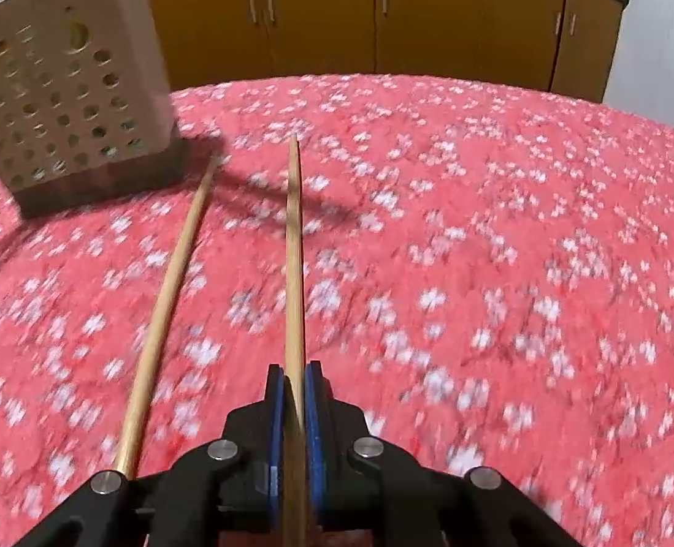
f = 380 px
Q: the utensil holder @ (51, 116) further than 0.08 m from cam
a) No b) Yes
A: b
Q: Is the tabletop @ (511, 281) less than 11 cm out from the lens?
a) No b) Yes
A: a
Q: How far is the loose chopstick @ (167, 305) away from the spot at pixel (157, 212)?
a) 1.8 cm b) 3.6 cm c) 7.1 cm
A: c
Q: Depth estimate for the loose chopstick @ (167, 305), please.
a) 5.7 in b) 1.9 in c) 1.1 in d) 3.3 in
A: a
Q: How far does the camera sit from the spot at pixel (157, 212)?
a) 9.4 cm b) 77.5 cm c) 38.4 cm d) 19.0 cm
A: d
